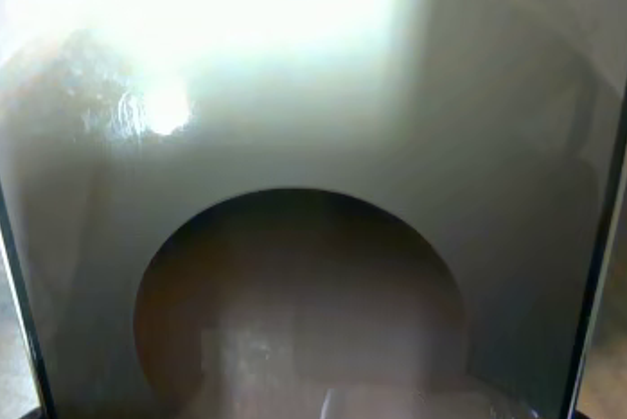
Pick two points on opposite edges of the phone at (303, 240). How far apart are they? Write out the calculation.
True size ≈ 8.2 cm
Edges: (2, 240), (609, 240)
Size in the image = 609 - 2 = 607 px
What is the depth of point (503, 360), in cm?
8.4
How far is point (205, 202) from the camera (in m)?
0.076
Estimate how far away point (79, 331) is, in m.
0.084
